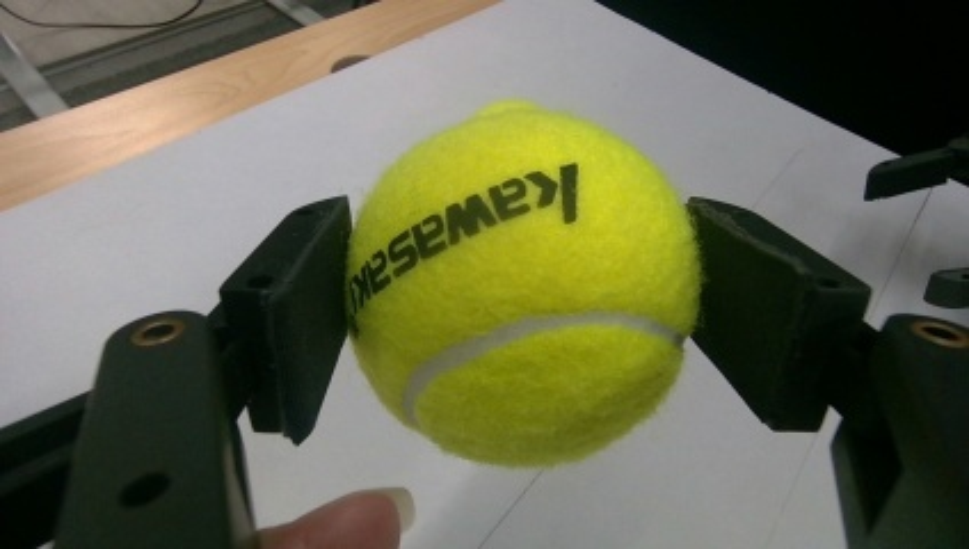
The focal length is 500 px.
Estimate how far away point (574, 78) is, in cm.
41.9
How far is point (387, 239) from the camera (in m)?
0.09
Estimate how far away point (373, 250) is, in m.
0.09
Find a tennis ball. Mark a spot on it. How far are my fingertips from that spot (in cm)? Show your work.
Where the fingertips would meet: at (506, 253), depth ≈ 10.8 cm
Tennis ball: at (522, 261), depth ≈ 7.8 cm
Ahead = object depth - fingertip depth = 7.8 - 10.8 = -3.0 cm
Right of the fingertips ≈ 0.1 cm
Down from the fingertips ≈ 0.3 cm
Total distance = sqrt(ahead^2 + right^2 + down^2) = sqrt((-3.0)^2 + 0.1^2 + 0.3^2) = 3.0 cm
